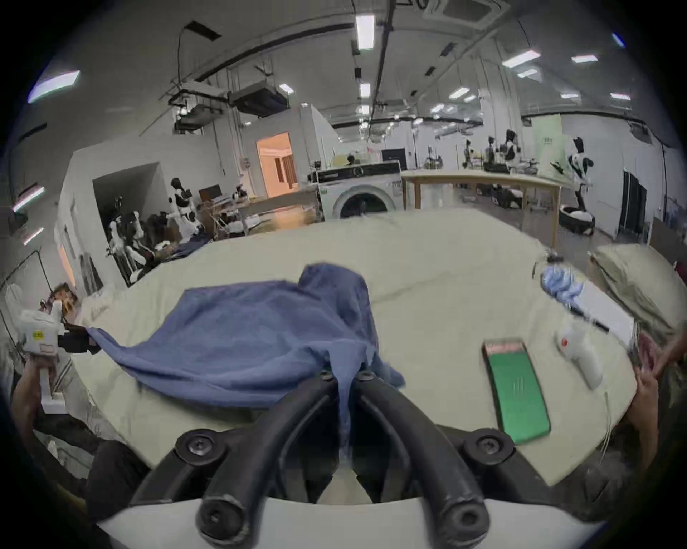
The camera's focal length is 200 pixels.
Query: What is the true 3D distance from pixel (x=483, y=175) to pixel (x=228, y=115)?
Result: About 21.9 feet
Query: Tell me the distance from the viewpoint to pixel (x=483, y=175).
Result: About 3.7 feet
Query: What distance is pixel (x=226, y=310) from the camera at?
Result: About 1.4 feet
